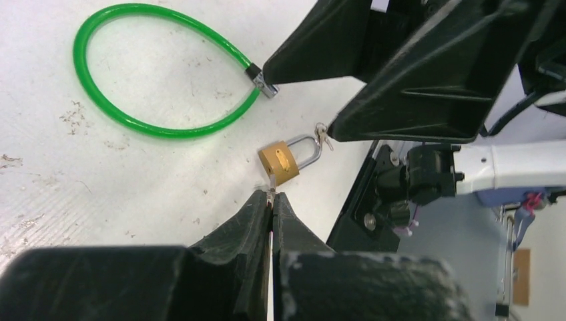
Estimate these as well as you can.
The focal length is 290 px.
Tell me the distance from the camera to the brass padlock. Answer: 415 mm
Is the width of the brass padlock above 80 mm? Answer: No
